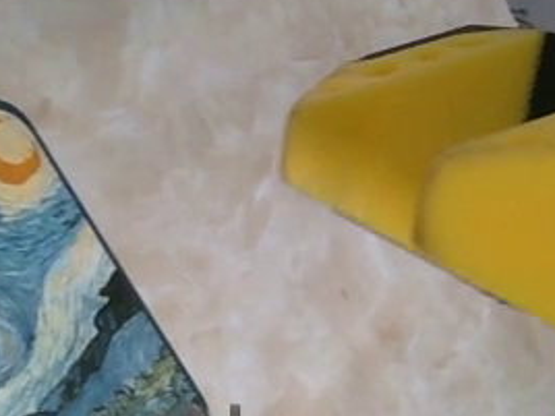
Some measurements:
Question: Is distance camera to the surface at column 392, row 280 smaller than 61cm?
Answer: yes

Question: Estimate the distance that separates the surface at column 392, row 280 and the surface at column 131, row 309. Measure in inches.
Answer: approximately 8.8in

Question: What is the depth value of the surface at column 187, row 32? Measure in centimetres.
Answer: approximately 38.9cm

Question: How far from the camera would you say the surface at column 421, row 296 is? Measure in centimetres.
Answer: approximately 45.7cm

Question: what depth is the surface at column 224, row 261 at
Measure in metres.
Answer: approximately 0.371m

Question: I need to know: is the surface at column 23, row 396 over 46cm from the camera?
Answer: no

